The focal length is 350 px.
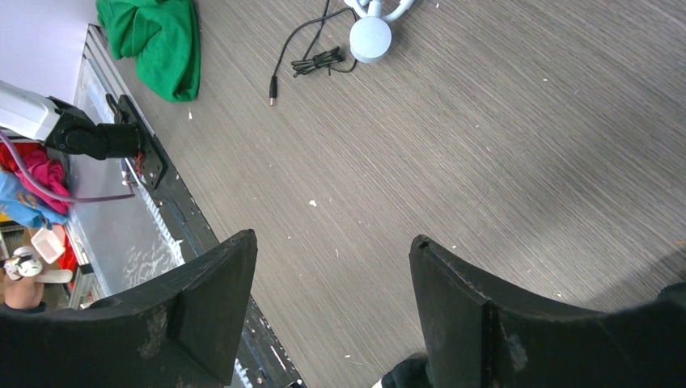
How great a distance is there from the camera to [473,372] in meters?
0.08

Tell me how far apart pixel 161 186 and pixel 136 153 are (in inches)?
3.01

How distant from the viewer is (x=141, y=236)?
27.69 inches

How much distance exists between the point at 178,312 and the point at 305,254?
0.36 meters

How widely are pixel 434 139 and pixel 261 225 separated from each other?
0.27 meters

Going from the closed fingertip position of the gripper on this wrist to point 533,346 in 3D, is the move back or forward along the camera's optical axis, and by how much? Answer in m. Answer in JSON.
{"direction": "back", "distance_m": 0.093}

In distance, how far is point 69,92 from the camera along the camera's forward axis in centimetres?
81.7

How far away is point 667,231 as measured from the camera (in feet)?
0.75

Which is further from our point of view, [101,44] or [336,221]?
[101,44]

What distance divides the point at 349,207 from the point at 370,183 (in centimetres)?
3.8

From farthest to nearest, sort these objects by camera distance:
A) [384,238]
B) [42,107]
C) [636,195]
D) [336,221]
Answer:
[42,107] → [336,221] → [384,238] → [636,195]

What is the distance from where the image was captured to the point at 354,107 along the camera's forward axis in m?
0.36

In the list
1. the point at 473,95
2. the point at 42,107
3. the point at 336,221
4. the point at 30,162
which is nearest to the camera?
the point at 473,95

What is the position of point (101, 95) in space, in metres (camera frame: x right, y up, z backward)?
(-0.507, 0.219, -0.739)

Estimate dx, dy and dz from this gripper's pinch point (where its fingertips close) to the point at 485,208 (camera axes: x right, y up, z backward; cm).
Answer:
(12.8, 0.9, -14.8)

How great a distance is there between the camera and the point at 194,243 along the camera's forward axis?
58.3 centimetres

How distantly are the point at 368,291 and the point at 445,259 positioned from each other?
0.28 metres

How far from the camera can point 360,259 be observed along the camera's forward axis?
38.3cm

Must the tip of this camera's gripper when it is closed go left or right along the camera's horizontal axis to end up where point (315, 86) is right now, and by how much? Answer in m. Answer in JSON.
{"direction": "left", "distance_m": 0.024}

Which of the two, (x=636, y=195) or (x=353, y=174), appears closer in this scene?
(x=636, y=195)

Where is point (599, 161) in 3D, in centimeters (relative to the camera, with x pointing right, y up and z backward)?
(18.5, 2.6, -24.6)

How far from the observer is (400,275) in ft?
1.17

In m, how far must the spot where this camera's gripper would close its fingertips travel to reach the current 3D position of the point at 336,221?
0.25

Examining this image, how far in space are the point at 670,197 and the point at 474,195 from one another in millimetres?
125

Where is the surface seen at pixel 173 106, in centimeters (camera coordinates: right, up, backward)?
(-27.4, 15.2, -57.6)

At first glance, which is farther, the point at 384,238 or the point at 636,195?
the point at 384,238

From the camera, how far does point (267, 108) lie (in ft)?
1.45
